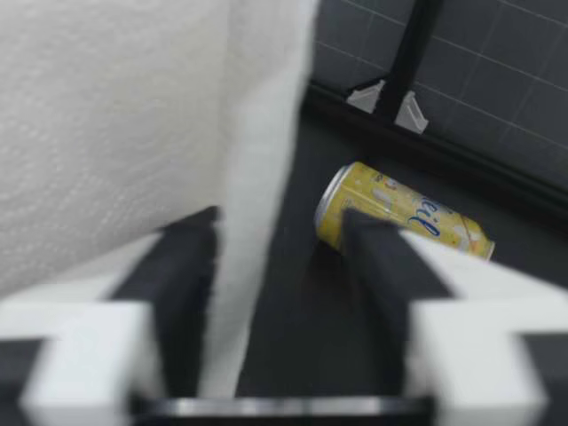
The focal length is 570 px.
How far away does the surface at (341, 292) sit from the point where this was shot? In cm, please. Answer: approximately 41.6 centimetres
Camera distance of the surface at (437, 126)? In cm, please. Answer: approximately 55.2 centimetres
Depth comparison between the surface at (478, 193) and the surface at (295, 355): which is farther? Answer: the surface at (478, 193)
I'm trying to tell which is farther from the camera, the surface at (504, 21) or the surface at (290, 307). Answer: the surface at (504, 21)
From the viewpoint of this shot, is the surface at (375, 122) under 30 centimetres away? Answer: nope
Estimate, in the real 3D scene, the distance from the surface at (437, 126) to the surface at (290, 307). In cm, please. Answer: approximately 26.2 centimetres
